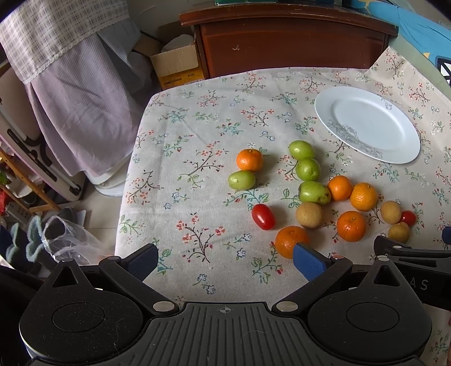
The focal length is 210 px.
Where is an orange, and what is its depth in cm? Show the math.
Location: (290, 235)
Edges: (277, 252), (302, 228)
Span in pixels = sqrt((302 - 277)^2 + (252 - 228)^2) = 35 px
Actual span ≈ 3.2 cm
Depth = focal length * actual span / span in pixels = 210 * 3.2 / 35 = 19.2 cm
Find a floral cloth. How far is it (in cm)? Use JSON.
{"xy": [180, 205], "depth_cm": 24.7}
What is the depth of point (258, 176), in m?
0.261
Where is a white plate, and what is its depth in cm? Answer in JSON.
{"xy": [364, 120], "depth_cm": 29.1}
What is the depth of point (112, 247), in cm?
59.6
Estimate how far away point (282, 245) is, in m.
0.184
